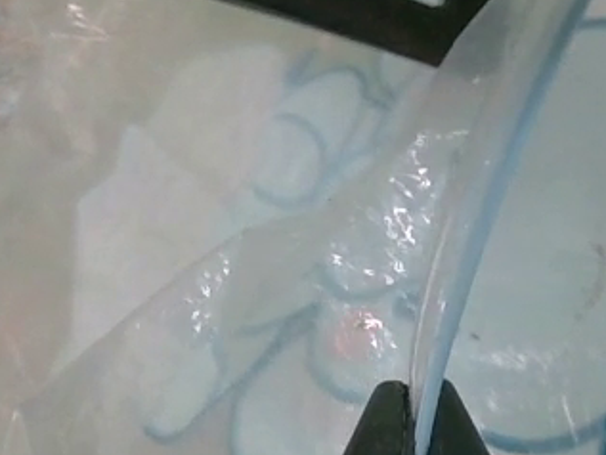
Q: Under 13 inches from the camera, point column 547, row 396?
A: Yes
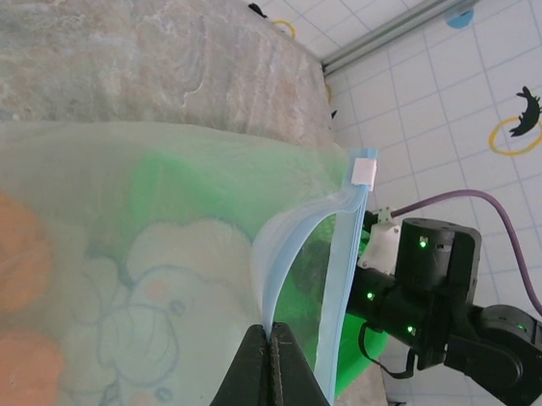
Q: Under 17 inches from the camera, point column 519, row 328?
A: Yes
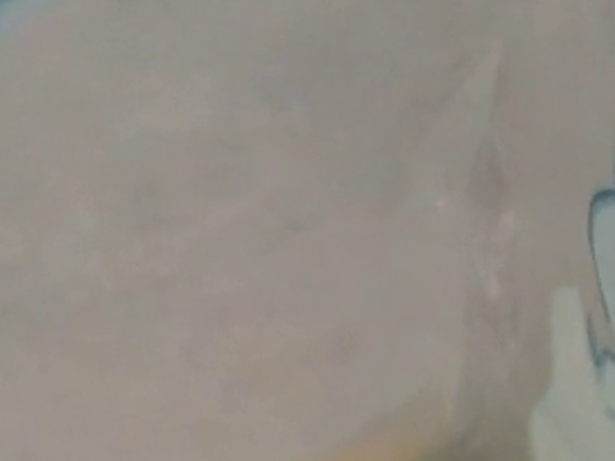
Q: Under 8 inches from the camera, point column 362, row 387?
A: No
